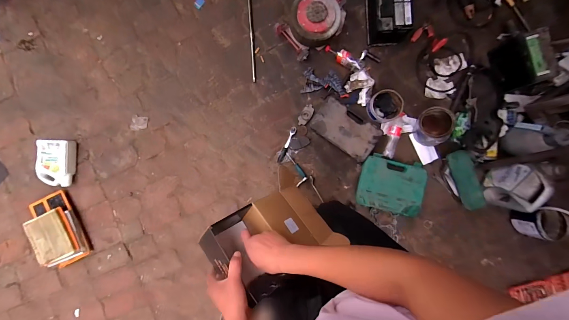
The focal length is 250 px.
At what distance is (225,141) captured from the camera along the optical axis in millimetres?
1311

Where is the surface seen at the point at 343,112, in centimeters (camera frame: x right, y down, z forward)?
(28.3, -23.2, 123.2)

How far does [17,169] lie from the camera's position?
1357 mm

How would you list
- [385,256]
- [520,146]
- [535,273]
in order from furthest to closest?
[535,273] > [520,146] > [385,256]

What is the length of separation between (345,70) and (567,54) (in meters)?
1.01

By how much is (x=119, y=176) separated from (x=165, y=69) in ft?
1.98

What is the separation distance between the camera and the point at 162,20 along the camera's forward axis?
128.9 cm

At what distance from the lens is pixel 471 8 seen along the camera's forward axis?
3.917 feet

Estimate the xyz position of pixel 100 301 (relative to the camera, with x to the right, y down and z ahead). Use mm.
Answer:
(-974, 747, 1347)

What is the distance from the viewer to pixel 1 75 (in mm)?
1304

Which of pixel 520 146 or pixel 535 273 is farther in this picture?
pixel 535 273

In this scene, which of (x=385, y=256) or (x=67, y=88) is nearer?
(x=385, y=256)

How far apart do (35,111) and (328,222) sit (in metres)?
1.60

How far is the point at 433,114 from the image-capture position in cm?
119.3

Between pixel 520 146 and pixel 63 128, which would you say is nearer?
pixel 520 146

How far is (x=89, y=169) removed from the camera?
136.5 centimetres

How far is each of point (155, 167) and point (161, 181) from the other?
8.0cm

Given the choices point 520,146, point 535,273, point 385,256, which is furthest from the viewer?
point 535,273

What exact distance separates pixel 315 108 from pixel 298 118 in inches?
3.95

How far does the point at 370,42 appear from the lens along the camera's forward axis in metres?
1.24

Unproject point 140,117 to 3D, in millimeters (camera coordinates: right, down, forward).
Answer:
(-749, -221, 1328)

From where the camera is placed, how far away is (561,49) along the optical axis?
121.4cm

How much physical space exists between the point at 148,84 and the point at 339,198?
114.3 cm
